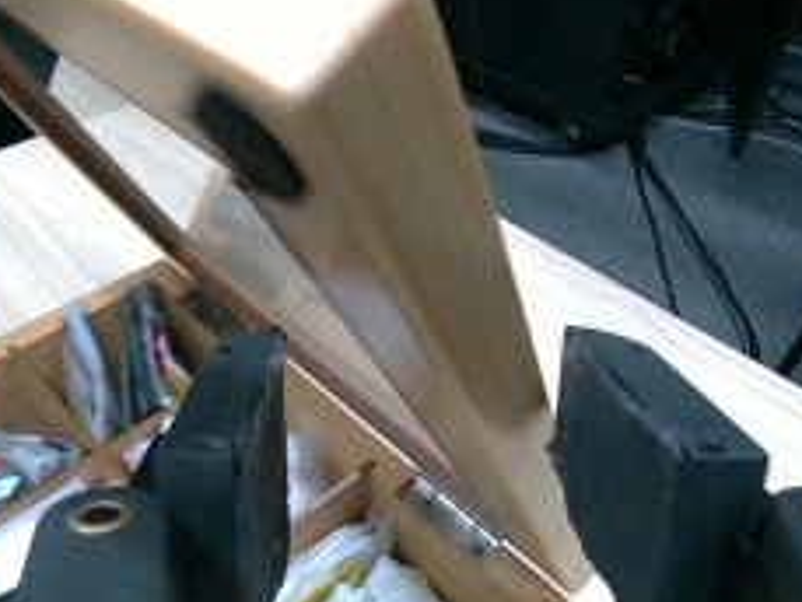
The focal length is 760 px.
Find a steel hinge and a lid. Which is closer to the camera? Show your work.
Steel hinge: pixel (453, 519), depth ≈ 25.9 cm
Lid: pixel (246, 19), depth ≈ 5.3 cm
Comparison: 5.3 < 25.9
Answer: lid
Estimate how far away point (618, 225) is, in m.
1.57
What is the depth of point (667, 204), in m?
1.62
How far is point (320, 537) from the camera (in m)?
0.27
